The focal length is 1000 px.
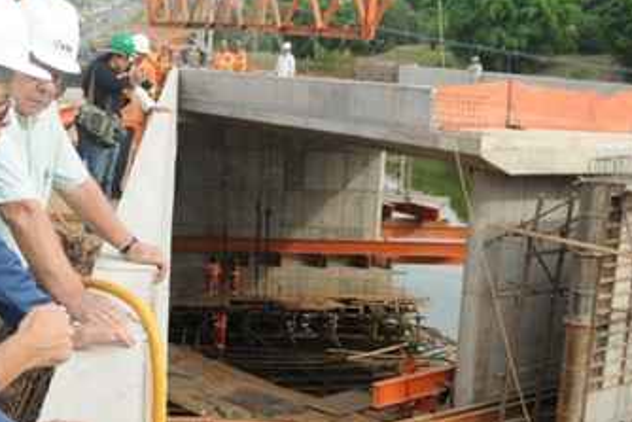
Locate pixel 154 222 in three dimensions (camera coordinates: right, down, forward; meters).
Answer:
(-0.79, 0.05, 4.81)

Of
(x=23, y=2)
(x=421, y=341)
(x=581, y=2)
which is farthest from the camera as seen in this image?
(x=581, y=2)

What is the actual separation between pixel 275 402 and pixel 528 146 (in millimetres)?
6155

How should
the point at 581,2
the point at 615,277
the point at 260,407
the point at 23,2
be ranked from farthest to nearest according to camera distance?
1. the point at 581,2
2. the point at 260,407
3. the point at 615,277
4. the point at 23,2

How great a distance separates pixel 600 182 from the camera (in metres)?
12.9

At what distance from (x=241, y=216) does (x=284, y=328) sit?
2921 millimetres

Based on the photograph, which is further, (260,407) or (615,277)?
(260,407)

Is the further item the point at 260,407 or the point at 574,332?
the point at 260,407

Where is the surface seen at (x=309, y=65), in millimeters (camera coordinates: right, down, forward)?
(-212, -3766, 26390)

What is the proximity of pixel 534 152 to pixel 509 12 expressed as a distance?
159ft

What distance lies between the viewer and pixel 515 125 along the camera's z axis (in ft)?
48.9

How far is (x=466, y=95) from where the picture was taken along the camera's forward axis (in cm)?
1423

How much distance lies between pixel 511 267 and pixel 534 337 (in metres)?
1.23

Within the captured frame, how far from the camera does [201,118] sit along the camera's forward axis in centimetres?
2016

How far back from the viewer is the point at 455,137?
531 inches

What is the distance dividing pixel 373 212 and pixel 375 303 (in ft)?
8.00

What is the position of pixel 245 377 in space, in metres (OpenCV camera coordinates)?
(-1.29, 3.03, 18.01)

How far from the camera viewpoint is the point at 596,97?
15839mm

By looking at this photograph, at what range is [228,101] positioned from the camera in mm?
18394

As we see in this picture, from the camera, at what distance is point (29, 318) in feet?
6.45

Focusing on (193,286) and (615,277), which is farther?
(193,286)

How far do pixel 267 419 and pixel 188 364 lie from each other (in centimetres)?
304

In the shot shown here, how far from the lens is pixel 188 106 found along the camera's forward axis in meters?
19.4
